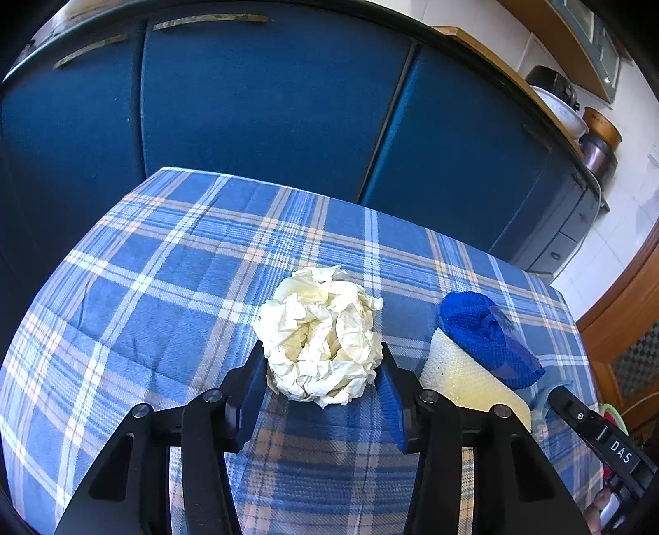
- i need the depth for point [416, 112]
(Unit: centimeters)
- 31.7 cm
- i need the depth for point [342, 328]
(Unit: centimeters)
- 10.1 cm
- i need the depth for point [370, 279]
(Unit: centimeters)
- 17.9 cm
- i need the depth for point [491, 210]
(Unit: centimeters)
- 51.0 cm
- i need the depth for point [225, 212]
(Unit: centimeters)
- 19.6 cm
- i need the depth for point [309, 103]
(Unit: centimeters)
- 29.1 cm
